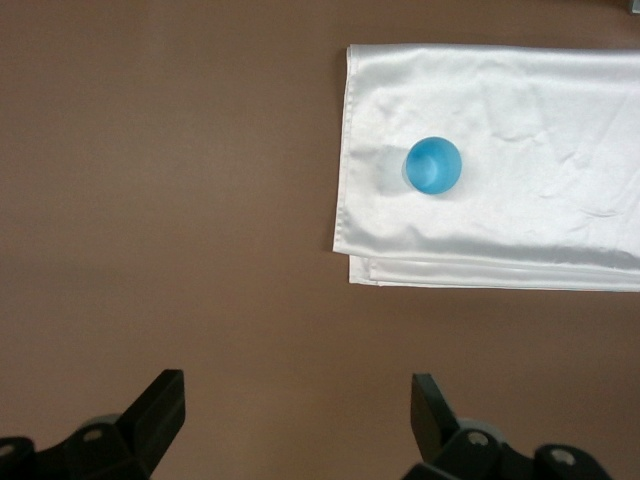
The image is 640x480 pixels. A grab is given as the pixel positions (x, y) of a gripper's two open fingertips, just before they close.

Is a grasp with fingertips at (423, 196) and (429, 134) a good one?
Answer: Yes

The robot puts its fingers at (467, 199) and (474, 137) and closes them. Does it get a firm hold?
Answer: No

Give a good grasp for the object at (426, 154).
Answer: [[422, 137], [440, 195]]

